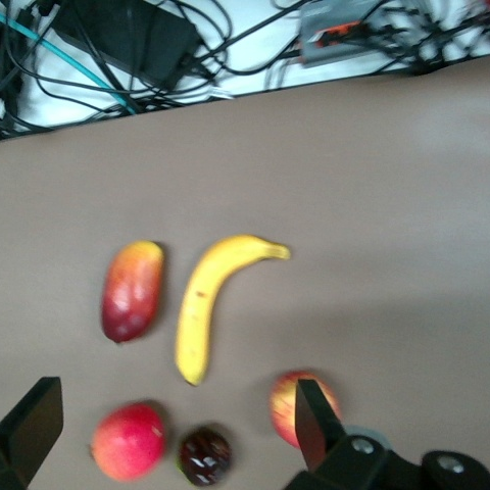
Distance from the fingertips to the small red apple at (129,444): 30.0cm.
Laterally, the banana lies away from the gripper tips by 4.6cm to the right.
